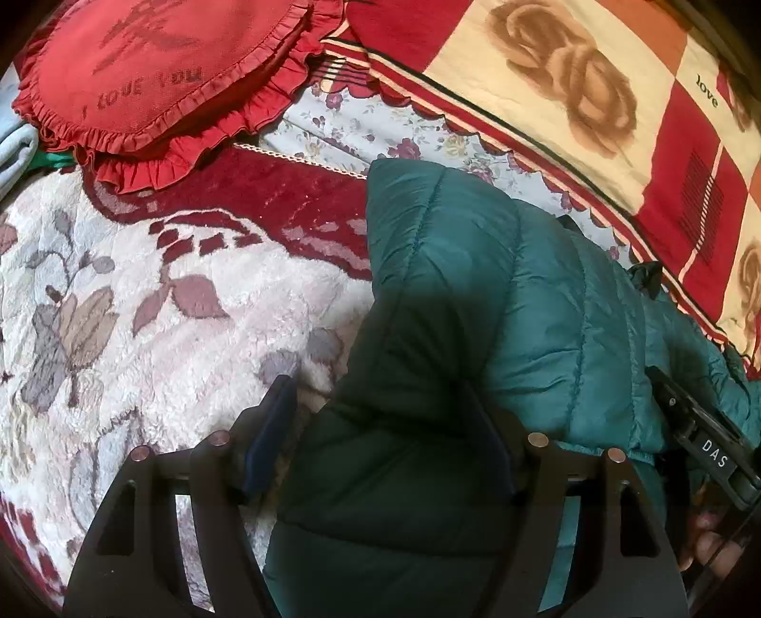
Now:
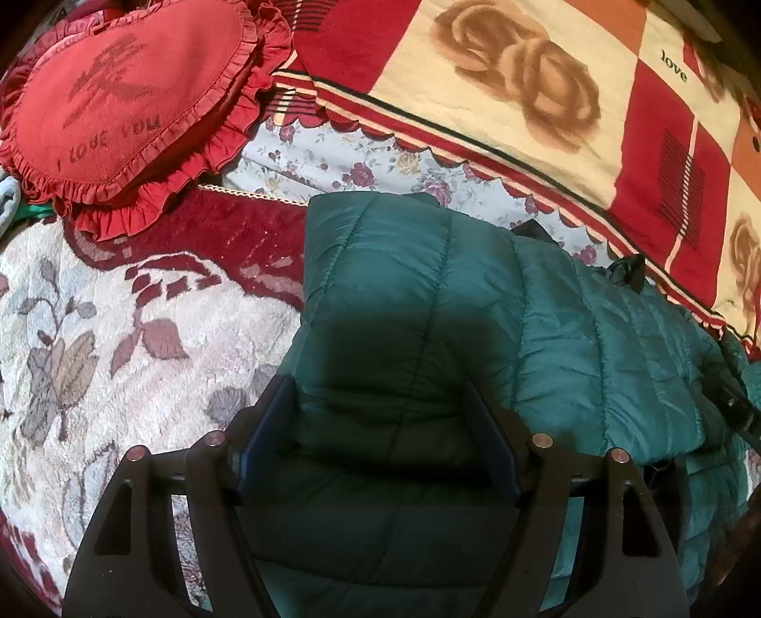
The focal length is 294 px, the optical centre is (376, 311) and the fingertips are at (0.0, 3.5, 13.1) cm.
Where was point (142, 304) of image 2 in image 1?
[170, 260]
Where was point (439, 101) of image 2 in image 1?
[491, 90]
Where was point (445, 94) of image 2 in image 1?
[496, 84]
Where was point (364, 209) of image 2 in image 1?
[440, 176]
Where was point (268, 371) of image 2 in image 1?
[323, 336]
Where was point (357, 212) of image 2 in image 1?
[433, 178]
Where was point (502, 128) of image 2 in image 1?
[547, 124]
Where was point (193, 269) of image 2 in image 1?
[229, 227]
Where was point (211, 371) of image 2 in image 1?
[261, 332]
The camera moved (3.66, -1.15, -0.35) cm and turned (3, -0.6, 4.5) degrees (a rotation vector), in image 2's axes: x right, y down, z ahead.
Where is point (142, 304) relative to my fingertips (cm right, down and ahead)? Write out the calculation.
Match in image 1: (170, 260)
Lens distortion: too large to triangulate
Estimated depth ≈ 18.7 cm
Right of the camera ≈ -19.4 cm
Down from the camera ≈ -0.6 cm
Offset = (right, down, depth) - fingertips = (-19.4, -0.6, 18.7) - (0.0, 3.5, 13.1) = (-19.4, -4.1, 5.6) cm
Between the fingers? no
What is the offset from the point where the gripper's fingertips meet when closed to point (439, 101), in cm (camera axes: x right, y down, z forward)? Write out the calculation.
Match in image 1: (491, 90)
Lens distortion: too large to triangulate
Estimated depth ≈ 22.4 cm
Right of the camera ≈ 6.0 cm
Down from the camera ≈ -20.1 cm
Offset = (right, down, depth) - fingertips = (6.0, -20.1, 22.4) - (0.0, 3.5, 13.1) = (6.0, -23.6, 9.3) cm
Between the fingers? no
